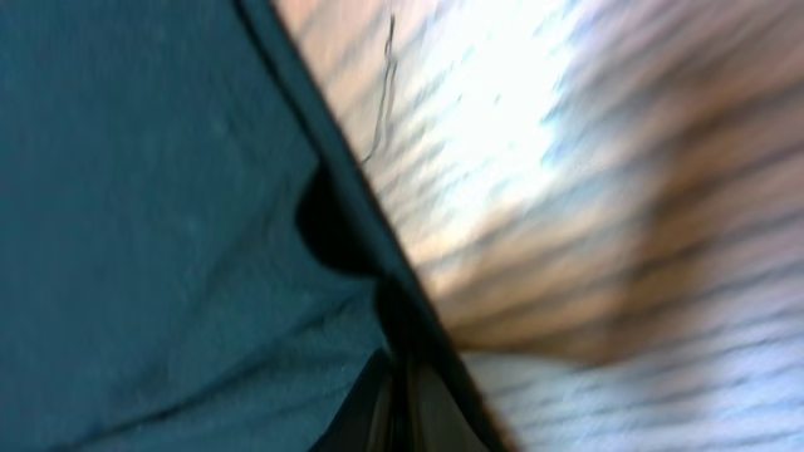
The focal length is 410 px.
the fabric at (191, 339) distance (gripper tips): 9.7 centimeters
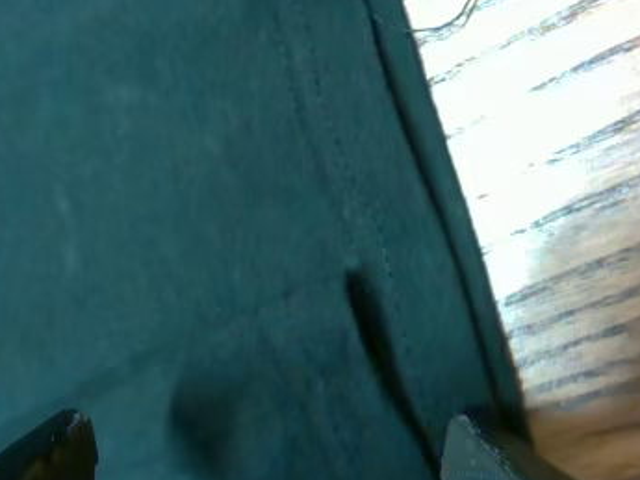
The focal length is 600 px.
the fabric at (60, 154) distance (gripper tips): 9.1 centimeters
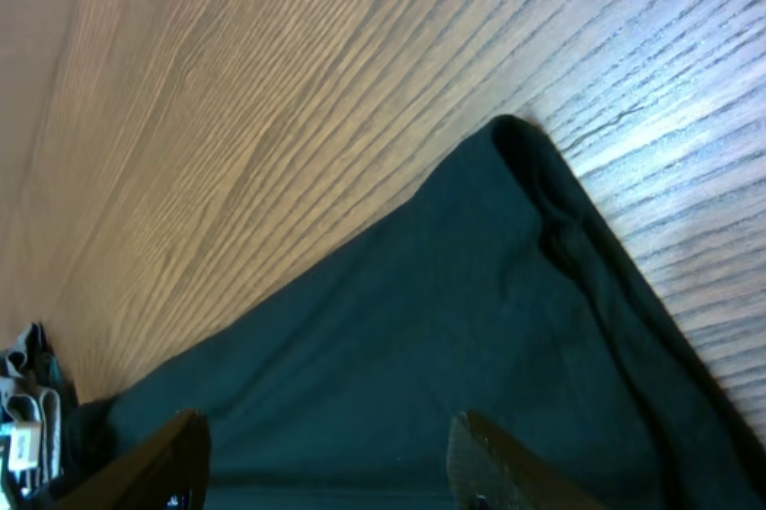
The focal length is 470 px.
the garment at (482, 311) distance (gripper tips): 13.8 centimeters
